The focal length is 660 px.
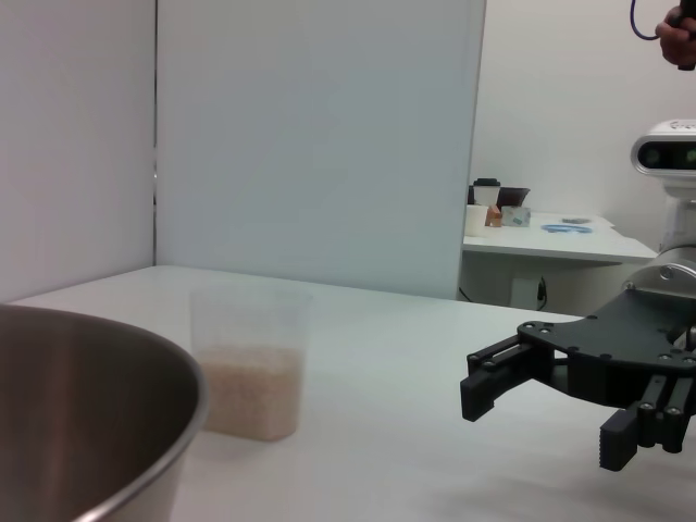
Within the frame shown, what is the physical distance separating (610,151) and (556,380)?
1.796 meters

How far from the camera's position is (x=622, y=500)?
1.115 feet

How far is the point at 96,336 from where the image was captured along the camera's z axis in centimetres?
33.6

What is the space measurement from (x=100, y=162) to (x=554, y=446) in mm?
575

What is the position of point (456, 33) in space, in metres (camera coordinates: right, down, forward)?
(0.126, -0.252, 0.728)

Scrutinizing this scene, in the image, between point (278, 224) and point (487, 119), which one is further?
point (487, 119)

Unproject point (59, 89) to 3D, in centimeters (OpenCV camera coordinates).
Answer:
(-28.4, -17.6, 67.5)

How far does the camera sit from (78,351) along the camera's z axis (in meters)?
0.334

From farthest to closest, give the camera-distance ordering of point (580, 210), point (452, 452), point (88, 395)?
point (580, 210), point (452, 452), point (88, 395)

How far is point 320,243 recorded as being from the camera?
81.5 cm

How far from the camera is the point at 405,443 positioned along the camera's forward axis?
389 mm

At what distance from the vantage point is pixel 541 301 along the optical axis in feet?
5.682

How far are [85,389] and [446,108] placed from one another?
0.537 m

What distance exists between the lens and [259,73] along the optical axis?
0.802 m

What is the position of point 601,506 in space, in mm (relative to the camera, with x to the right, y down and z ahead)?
(130, 121, 333)

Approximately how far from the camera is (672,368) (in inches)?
10.99

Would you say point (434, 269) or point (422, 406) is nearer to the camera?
point (422, 406)

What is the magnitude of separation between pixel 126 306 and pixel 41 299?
8.4cm

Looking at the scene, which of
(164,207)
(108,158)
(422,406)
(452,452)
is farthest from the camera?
(164,207)

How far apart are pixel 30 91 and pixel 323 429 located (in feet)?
1.499

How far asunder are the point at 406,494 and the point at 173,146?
0.633m

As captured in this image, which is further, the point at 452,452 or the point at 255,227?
the point at 255,227

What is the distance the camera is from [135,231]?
827mm
